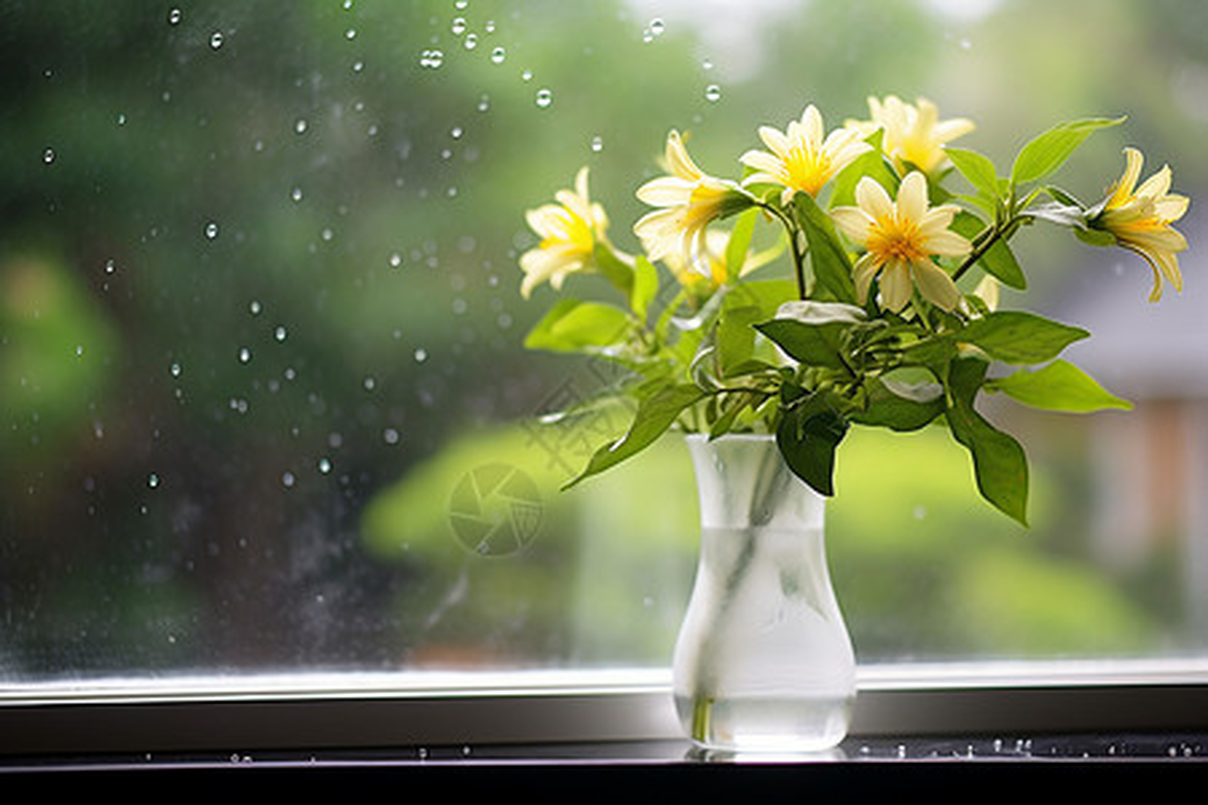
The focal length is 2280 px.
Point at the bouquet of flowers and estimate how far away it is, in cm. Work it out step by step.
Location: (844, 291)
Opposite edges: (538, 323), (1177, 258)
Apparent size = sqrt((1177 - 538)^2 + (323 - 258)^2) = 642 px
Actual size ≈ 33.2 cm
Distance = focal length * actual size / apparent size = 2280 * 33.2 / 642 = 117.9 cm
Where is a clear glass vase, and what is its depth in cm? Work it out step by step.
Location: (761, 610)
Opposite edges: (744, 436), (774, 749)
Apparent size = sqrt((774 - 744)^2 + (749 - 436)^2) = 314 px
Actual size ≈ 16.6 cm
Distance = focal length * actual size / apparent size = 2280 * 16.6 / 314 = 120.5 cm
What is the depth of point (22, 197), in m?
1.340
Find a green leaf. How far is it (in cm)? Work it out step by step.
Location: (986, 444)
Opposite edges: (954, 360), (1024, 524)
Apparent size = sqrt((1024 - 954)^2 + (524 - 360)^2) = 178 px
Actual size ≈ 9.1 cm
Distance = focal length * actual size / apparent size = 2280 * 9.1 / 178 = 116.6 cm
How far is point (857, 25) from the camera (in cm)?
141.2
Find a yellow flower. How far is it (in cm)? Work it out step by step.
Location: (1147, 221)
Opposite edges: (1126, 148), (1174, 288)
Apparent size = sqrt((1174 - 1126)^2 + (288 - 148)^2) = 148 px
Actual size ≈ 7.5 cm
Distance = focal length * actual size / apparent size = 2280 * 7.5 / 148 = 115.5 cm
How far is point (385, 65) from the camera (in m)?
1.369
